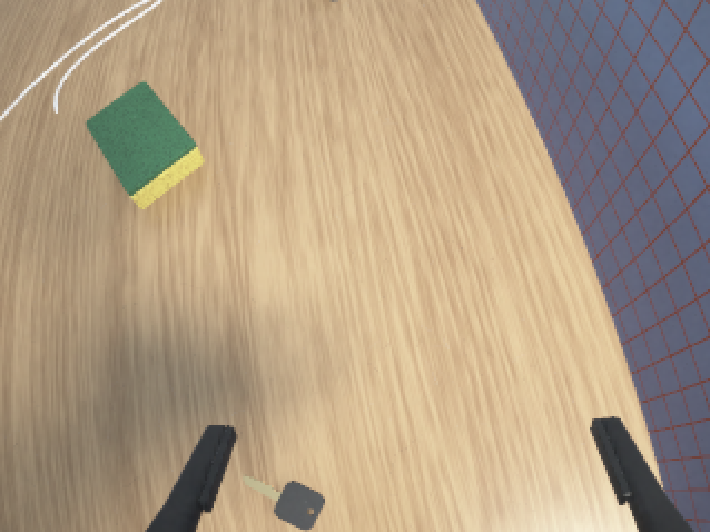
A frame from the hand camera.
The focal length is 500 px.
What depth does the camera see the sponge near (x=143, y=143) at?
13 inches.
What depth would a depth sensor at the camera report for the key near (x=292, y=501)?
10 inches.
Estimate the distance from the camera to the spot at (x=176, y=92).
15 inches.
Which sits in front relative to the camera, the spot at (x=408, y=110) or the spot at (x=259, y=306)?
The spot at (x=259, y=306).
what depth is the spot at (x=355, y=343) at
12 inches.
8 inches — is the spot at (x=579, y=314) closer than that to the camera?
No.
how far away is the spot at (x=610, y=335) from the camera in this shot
11 inches.
